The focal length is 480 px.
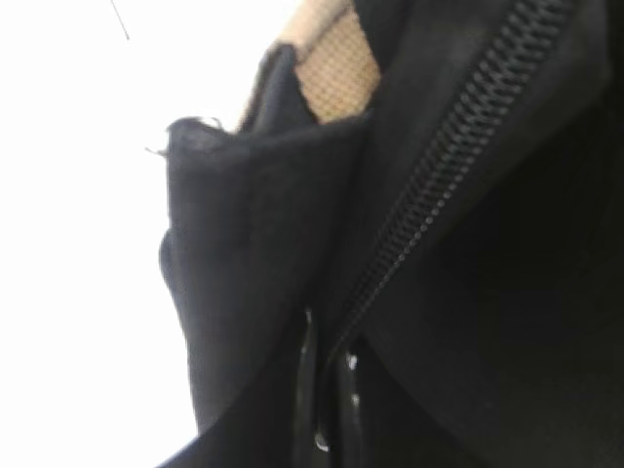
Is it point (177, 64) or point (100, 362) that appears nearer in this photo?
point (100, 362)

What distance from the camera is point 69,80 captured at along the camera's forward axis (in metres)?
0.41

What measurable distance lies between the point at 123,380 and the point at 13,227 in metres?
0.14

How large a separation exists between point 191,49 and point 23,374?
11.05 inches

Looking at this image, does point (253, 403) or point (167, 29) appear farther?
point (167, 29)

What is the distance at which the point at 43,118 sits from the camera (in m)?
0.39

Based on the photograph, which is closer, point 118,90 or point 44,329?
point 44,329

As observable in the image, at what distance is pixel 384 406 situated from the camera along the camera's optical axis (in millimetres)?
77

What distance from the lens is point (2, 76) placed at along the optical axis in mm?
414

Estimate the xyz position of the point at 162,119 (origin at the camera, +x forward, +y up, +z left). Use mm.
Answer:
(370, 78, 117)

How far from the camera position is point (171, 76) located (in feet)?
1.30

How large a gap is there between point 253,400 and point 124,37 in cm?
43.4

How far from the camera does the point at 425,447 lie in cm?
6.6

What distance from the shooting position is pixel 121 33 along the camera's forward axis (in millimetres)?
435

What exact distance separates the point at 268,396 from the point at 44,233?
29.5cm

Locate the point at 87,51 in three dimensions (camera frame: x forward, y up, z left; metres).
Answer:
(0.426, 0.149, 0.201)

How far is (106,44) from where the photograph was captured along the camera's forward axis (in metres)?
0.43
